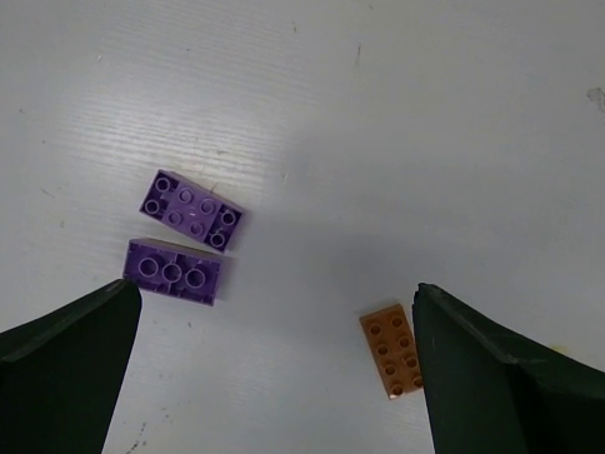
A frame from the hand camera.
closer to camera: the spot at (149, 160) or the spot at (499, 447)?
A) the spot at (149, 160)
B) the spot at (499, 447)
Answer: B) the spot at (499, 447)
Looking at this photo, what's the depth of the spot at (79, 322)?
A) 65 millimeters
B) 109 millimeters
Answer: B) 109 millimeters
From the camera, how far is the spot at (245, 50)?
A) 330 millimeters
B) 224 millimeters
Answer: A) 330 millimeters
